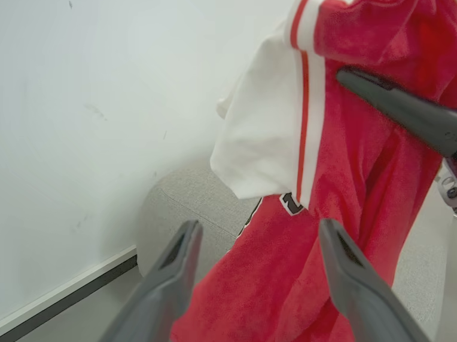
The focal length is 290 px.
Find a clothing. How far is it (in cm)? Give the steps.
Location: (310, 146)
Endpoints: (224, 125), (418, 209)
Size in pixels = √((418 − 224)² + (209 − 125)²) = 211 px
True size ≈ 14.2 cm
Distance = focal length × true size ÷ size in pixels = 290 × 14.2 ÷ 211 = 19.5 cm
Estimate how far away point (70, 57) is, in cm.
46.0
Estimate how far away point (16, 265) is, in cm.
52.8
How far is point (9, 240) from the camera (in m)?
0.499
